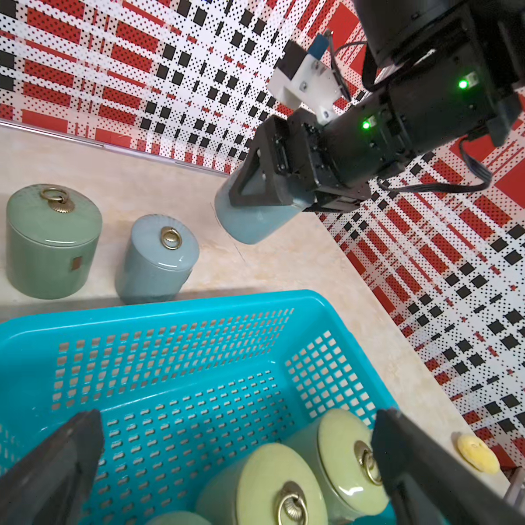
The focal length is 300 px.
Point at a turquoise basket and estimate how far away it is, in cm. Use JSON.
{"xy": [203, 378], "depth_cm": 34.0}
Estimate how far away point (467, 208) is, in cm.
62.3
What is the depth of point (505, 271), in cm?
57.5
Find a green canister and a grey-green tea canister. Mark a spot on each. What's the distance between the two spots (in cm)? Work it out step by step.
Green canister: at (332, 443), depth ≈ 26.7 cm
Grey-green tea canister: at (54, 219), depth ≈ 27.6 cm
Offset across the image ≈ 32.0 cm
Depth offset = 27.6 - 26.7 = 0.9 cm
Total distance = sqrt(offset across the image^2 + depth offset^2) = sqrt(32.0^2 + 0.9^2) = 32.0 cm
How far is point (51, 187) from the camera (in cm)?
29.1
